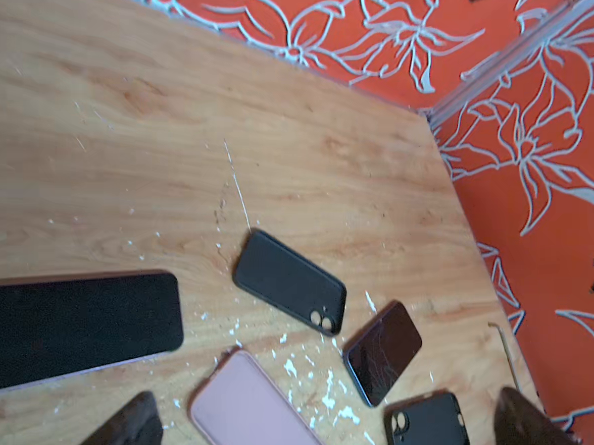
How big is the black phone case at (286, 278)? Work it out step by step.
Actual span ≈ 15.4 cm
Opposite edges: (240, 253), (343, 310)
Apparent span = √((343 - 240)² + (310 - 253)²) = 118 px
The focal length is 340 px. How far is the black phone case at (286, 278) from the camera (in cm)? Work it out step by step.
Depth = focal length × actual span / apparent span = 340 × 15.4 / 118 = 44.4 cm
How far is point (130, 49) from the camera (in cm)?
42.5
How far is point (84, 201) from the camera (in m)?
0.323
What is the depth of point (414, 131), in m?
0.804
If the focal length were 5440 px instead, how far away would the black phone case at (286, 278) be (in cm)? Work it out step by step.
Depth = focal length × actual span / apparent span = 5440 × 15.4 / 118 = 710.0 cm
